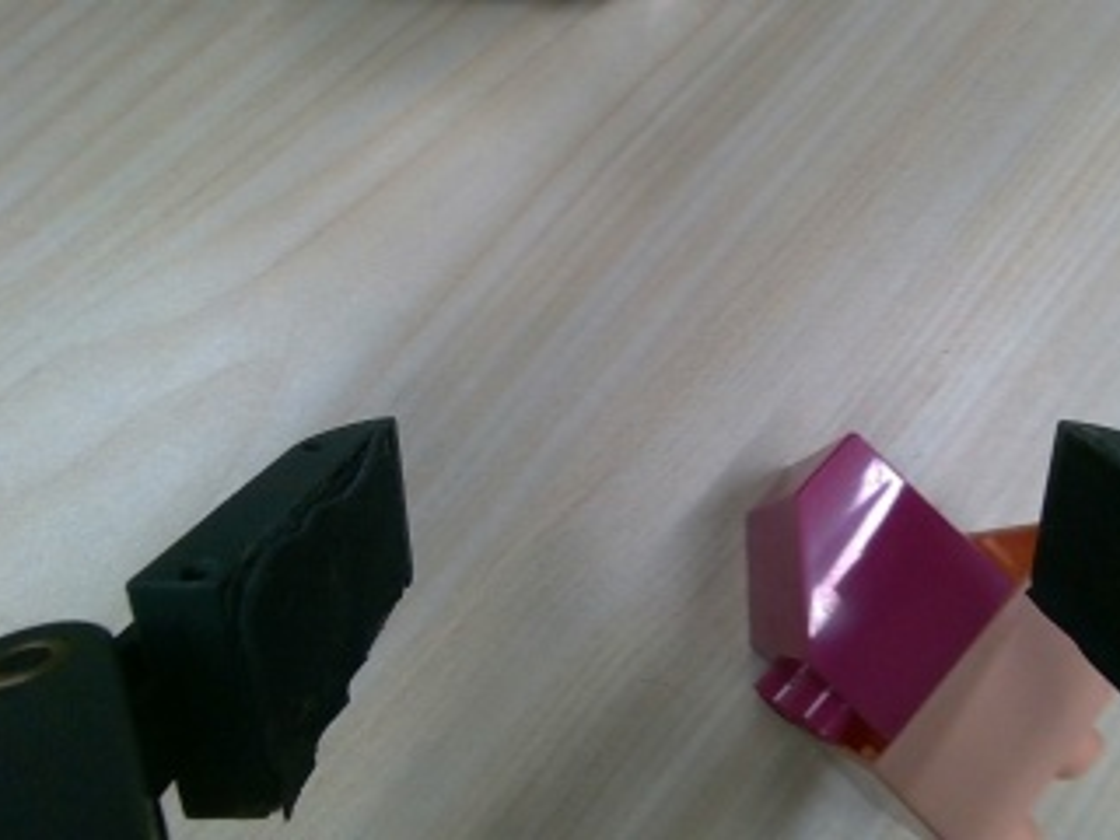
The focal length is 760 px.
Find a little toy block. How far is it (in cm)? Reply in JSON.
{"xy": [911, 649], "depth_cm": 10.2}
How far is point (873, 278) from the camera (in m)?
0.149
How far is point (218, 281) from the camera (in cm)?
13.6
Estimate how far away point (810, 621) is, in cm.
10.2
